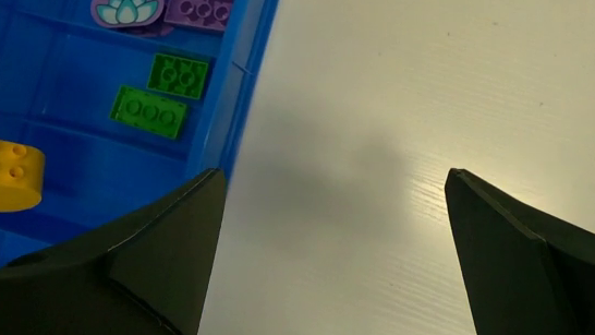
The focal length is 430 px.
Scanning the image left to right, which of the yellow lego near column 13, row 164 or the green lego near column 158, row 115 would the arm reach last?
The green lego
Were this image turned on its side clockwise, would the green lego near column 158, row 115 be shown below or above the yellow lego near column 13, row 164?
Below
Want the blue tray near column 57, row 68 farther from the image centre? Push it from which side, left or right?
Right
